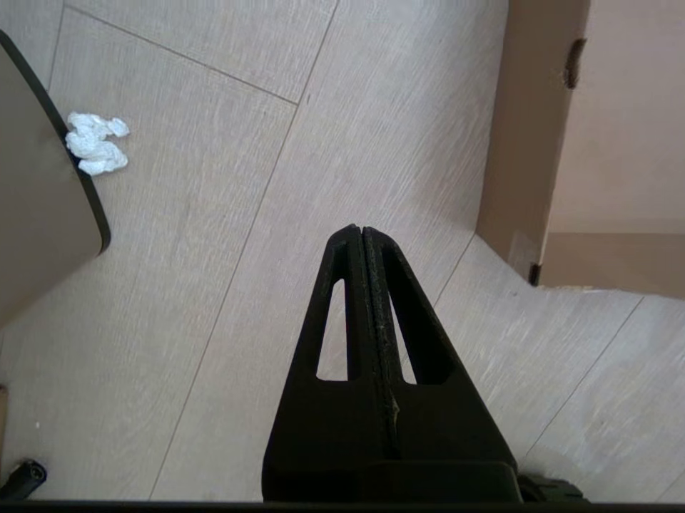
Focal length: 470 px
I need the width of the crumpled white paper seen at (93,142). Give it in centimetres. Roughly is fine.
4 centimetres.
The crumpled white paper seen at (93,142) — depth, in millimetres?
398 millimetres.
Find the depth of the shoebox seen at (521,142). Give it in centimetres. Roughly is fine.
35 centimetres.
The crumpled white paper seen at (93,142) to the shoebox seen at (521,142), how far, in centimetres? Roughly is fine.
35 centimetres.
